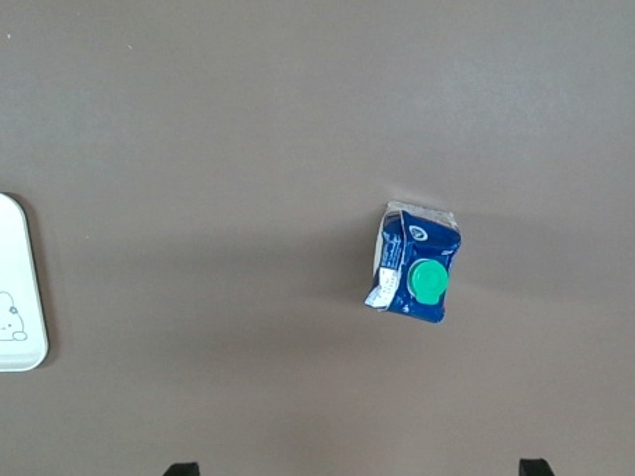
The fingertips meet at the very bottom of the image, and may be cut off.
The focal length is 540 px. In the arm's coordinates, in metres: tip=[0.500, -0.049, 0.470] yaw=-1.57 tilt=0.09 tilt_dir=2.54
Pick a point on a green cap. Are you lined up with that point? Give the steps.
Green cap: pixel (428, 277)
Spot straight below the gripper: (396, 282)
Offset right in the image ≈ 0.025 m
Offset up in the image ≈ 0.003 m
Image right, in the arm's axes = (cos(yaw), sin(yaw)) = (cos(-1.57), sin(-1.57)) = (0.001, -1.000)
Image up, in the arm's axes = (-sin(yaw), cos(yaw)) = (1.000, 0.001)
Move = offset right × image right + offset up × image up = 0.025 × (0.001, -1.000) + 0.003 × (1.000, 0.001) = (0.003, -0.025) m
New position = tip + move = (0.500, -0.049) + (0.003, -0.025) = (0.503, -0.074) m
Distance to move = √(0.003² + (-0.025)²) = 0.025 m
Lined up (within 0.02 m)? 0.025 ≥ 0.02, so no
